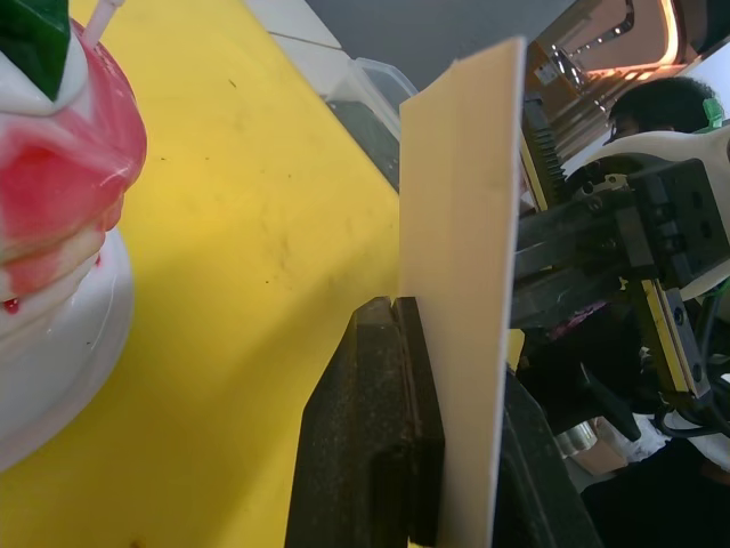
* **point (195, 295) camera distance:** 179 millimeters
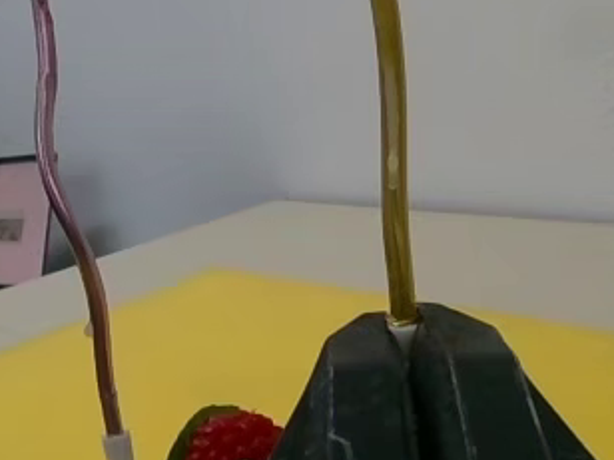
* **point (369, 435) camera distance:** 66 millimeters
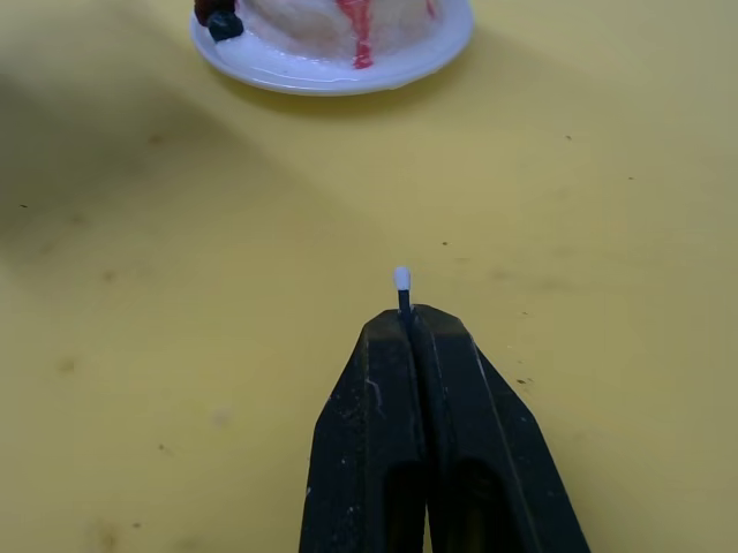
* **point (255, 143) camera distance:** 172 millimeters
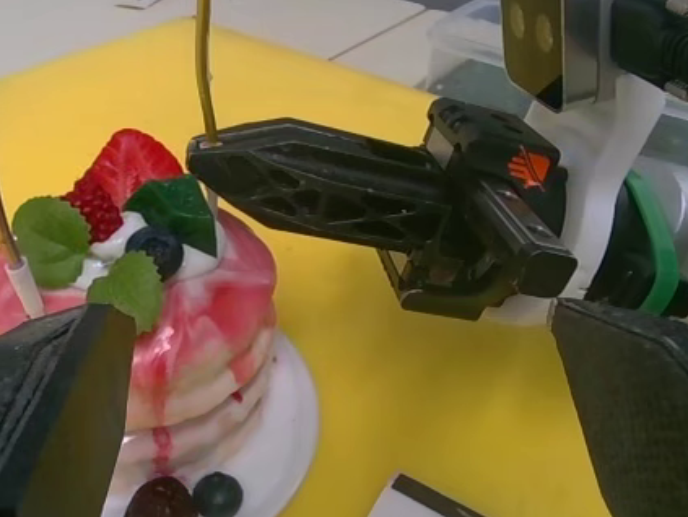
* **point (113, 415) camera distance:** 85 millimeters
